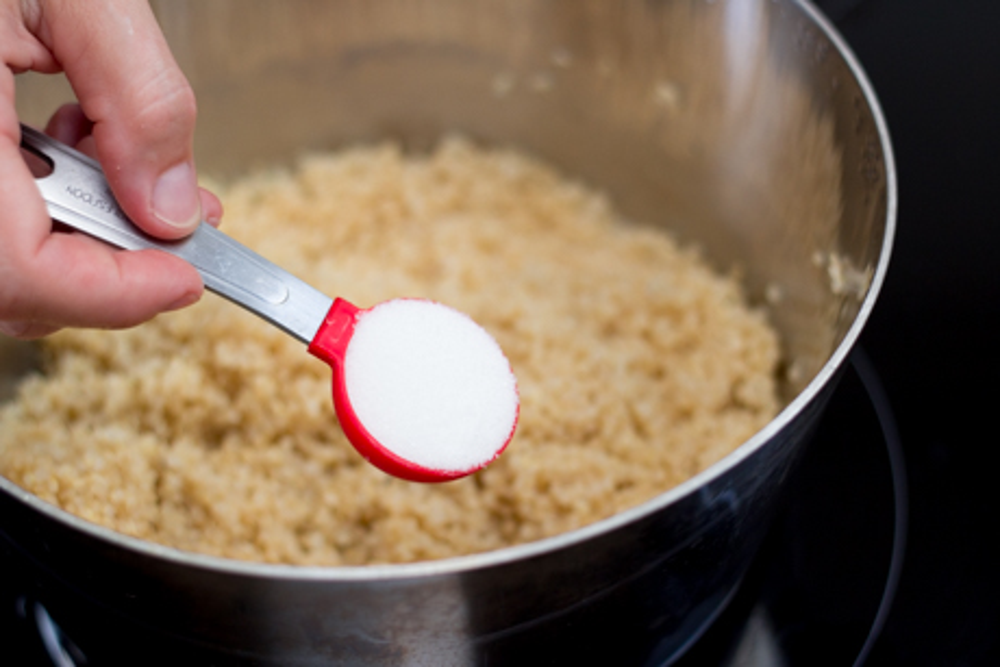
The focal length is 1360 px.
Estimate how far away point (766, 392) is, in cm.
38.8
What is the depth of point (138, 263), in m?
0.28
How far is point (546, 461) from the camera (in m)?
0.36
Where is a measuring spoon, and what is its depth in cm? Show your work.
Location: (275, 307)
Endpoints: (22, 146), (501, 450)
Span in the image = √((501 − 22)² + (450 − 146)²) = 567 px
Real span ≈ 12.2 cm
Distance = focal length × real span / span in the image = 1360 × 12.2 / 567 = 29.3 cm
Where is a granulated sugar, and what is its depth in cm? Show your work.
Location: (431, 385)
Endpoints: (359, 318), (498, 450)
Span in the image = √((498 − 359)² + (450 − 318)²) = 192 px
Real span ≈ 4.3 cm
Distance = focal length × real span / span in the image = 1360 × 4.3 / 192 = 30.5 cm
